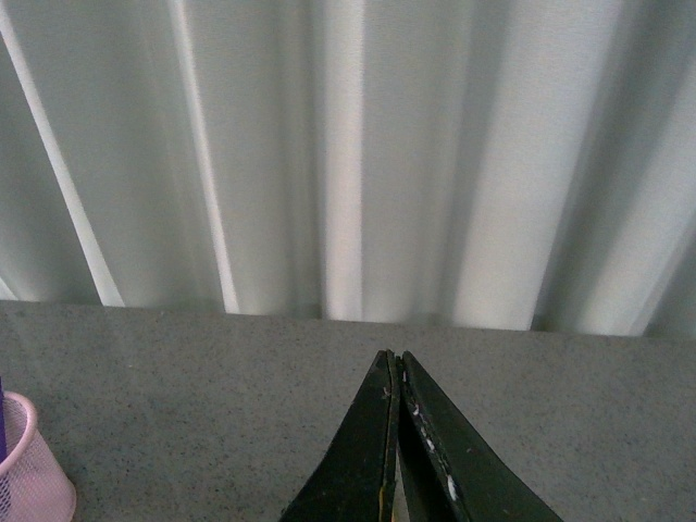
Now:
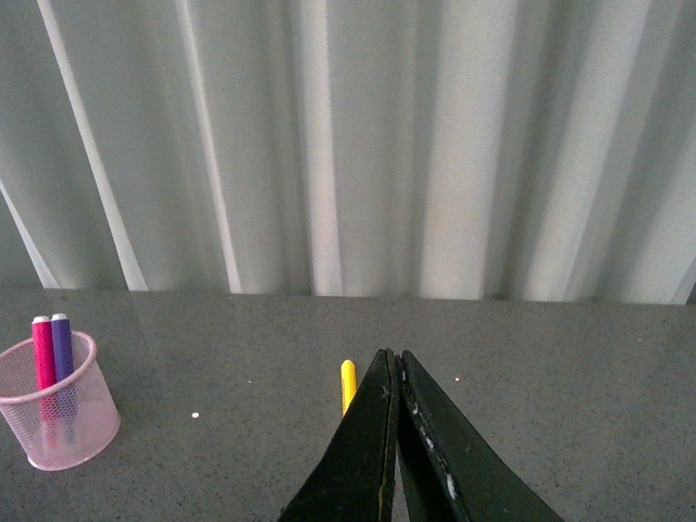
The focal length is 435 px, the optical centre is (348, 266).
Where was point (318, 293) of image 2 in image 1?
[331, 316]
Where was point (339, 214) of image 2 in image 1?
[365, 226]
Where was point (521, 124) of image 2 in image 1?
[602, 118]
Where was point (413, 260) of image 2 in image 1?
[448, 280]
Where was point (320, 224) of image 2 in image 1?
[339, 236]
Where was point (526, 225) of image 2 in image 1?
[591, 243]
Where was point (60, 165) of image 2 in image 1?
[12, 152]
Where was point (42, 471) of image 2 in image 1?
out of view
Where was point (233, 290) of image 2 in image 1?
[228, 310]
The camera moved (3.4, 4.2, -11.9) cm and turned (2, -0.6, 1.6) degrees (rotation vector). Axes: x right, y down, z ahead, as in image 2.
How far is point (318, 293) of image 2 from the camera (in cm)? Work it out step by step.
In image 1: (331, 316)
Lens distortion: small
Without the rotation = (331, 316) rotated by (-2, 0.6, -1.6) degrees = (337, 332)
Shift in y = 332 - 293 = 39 px
Pixels from centre = 332 - 266 = 66 px
Depth = (focal length * move down - pixels from centre * move ahead) / shift = (435 * 4.2 - 66 * (-11.9)) / 39 = (1827 - (-785.4)) / 39 = 2612.4 / 39 = 67.0 cm
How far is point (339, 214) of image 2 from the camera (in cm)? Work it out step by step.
In image 1: (365, 226)
Lens distortion: small
Without the rotation = (365, 226) rotated by (-2, 0.6, -1.6) degrees = (369, 241)
Shift in x = 369 - 339 = 30 px
Pixels from centre = 369 - 348 = 21 px
Depth = (focal length * move right - pixels from centre * move ahead) / shift = (435 * 3.4 - 21 * (-11.9)) / 30 = (1479 - (-249.9)) / 30 = 1728.9 / 30 = 57.6 cm
